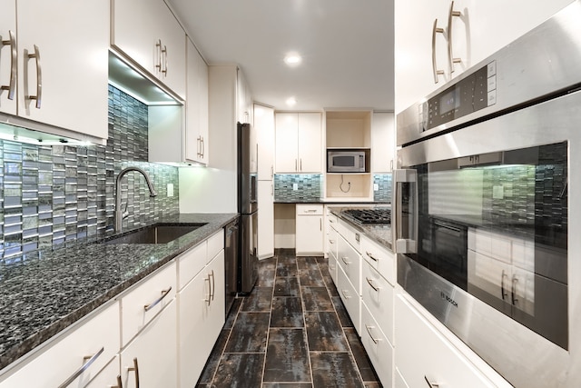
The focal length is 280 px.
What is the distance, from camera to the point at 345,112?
4949mm

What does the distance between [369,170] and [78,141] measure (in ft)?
14.3

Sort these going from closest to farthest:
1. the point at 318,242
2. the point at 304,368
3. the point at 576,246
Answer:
the point at 576,246, the point at 304,368, the point at 318,242

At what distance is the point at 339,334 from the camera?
225 centimetres

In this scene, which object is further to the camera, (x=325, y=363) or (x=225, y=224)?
(x=225, y=224)

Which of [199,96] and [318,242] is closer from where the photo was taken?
[199,96]

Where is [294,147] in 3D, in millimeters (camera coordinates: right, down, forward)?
(71, -803, 4918)

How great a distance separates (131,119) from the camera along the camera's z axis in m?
2.06

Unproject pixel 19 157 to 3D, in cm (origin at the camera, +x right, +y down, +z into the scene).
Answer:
(-113, -15, 118)

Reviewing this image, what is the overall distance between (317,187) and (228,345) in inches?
140

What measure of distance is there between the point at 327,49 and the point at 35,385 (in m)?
2.92

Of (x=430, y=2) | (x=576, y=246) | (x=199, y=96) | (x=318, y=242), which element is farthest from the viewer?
(x=318, y=242)

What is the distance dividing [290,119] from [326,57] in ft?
6.73

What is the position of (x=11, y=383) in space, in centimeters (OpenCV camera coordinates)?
(-49, 33, 49)

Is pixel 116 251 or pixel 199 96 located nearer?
pixel 116 251

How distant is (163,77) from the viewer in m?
1.82

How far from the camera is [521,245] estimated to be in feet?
1.88

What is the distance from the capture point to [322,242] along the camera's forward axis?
4.69 metres

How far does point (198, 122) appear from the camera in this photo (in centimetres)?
260

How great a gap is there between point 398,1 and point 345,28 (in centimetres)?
121

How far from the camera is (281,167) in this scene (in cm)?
494

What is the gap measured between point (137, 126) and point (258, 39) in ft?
4.21

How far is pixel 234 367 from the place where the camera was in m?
1.83
